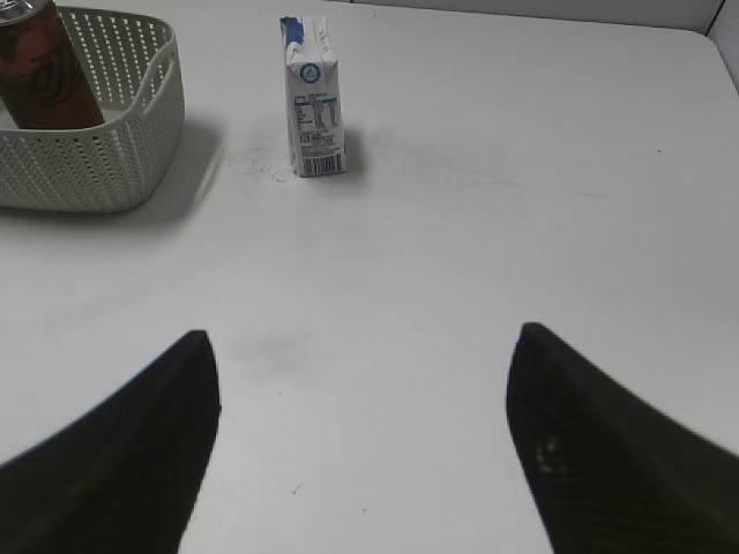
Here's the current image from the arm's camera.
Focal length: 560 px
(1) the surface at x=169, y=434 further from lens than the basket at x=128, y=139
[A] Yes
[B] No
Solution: [B] No
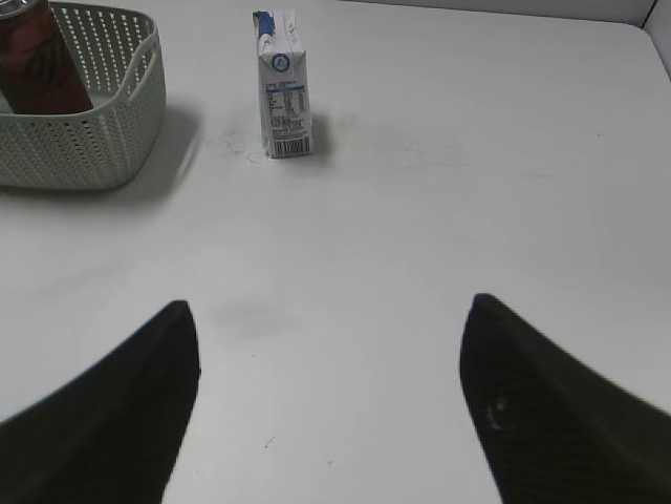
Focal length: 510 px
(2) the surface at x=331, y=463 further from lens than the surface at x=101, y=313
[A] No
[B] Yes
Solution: [A] No
